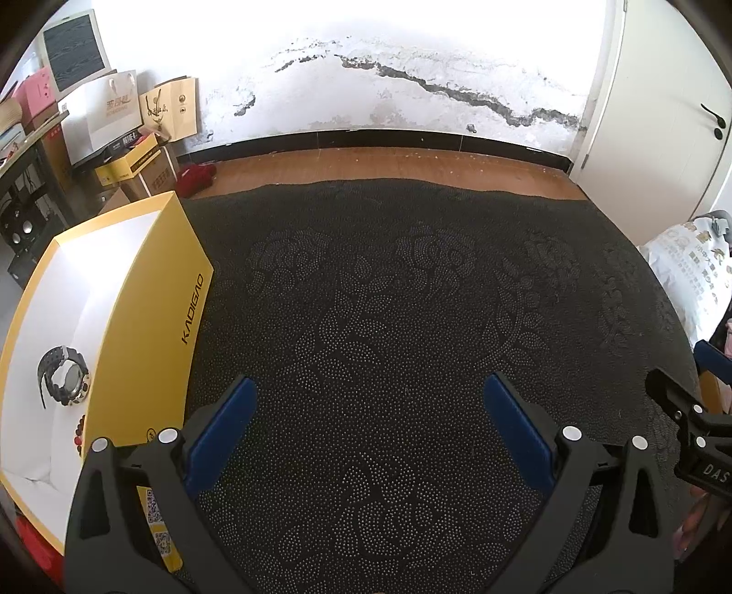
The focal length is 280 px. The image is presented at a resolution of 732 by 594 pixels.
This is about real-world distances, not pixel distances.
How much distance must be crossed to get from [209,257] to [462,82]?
1.470m

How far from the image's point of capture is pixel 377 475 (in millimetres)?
171

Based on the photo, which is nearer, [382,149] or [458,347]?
[458,347]

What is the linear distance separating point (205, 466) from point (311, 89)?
4.952 ft

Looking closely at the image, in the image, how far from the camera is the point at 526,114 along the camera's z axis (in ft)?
3.828

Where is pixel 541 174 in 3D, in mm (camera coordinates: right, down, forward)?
(1060, -739, 1349)

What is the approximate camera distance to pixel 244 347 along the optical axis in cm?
22.8

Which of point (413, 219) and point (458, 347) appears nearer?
point (458, 347)

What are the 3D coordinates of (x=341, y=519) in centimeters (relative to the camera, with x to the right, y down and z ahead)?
(-1.8, 15.6, 15.0)

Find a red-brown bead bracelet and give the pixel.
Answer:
(79, 431)

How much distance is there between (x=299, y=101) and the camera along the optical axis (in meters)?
1.143

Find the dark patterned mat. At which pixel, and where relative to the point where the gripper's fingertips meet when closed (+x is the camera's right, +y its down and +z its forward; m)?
(389, 297), offset (0.021, -0.033, 0.131)

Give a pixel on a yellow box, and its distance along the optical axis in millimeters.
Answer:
(150, 320), 157 millimeters

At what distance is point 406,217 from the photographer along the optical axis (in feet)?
1.087

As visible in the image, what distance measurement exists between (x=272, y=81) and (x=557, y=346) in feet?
4.983

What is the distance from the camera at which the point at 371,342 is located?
0.235 metres

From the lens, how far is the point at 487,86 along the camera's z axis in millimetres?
1067

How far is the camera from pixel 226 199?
36.2 centimetres

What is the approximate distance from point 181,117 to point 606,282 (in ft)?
5.532

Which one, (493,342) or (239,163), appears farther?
(239,163)
